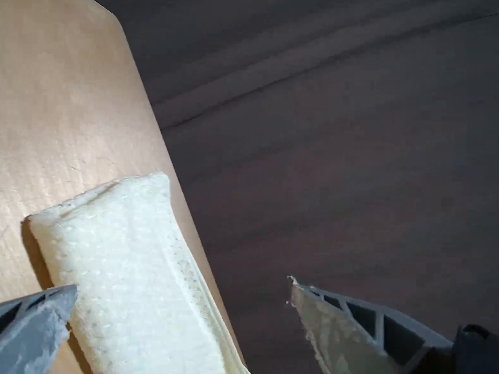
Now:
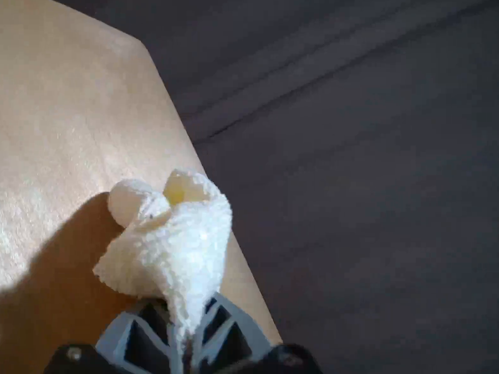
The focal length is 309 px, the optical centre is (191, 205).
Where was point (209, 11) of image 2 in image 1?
[187, 3]
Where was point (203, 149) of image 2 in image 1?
[170, 134]
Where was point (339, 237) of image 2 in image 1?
[289, 227]
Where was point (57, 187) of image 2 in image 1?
[28, 107]
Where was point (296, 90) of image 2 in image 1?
[261, 86]
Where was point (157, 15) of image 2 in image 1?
[138, 1]
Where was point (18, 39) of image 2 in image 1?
out of view
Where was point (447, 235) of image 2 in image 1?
[390, 233]
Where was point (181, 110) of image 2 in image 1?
[152, 94]
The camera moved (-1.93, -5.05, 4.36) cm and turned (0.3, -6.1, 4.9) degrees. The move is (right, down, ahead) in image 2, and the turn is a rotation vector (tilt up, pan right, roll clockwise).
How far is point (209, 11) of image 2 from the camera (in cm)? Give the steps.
Match in image 1: (187, 3)
Lens distortion: too large to triangulate
Depth by eye ≈ 86.9 cm
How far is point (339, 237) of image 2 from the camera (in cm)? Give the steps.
Match in image 1: (289, 227)
Lens distortion: small
With the camera's turn undone = (289, 227) rotated by (-0.3, 6.1, -4.9) degrees = (328, 219)
Disparity in y = 219 - 237 = -18 px
Pixels from centre = 219 - 205 = 14 px
Depth = (focal length * move down - pixels from centre * move ahead) / disparity = (309 * (-5.05) - 14 * 4.36) / (-18) = (-1560.45 - 61.04) / (-18) = -1621.49 / (-18) = 90.1 cm
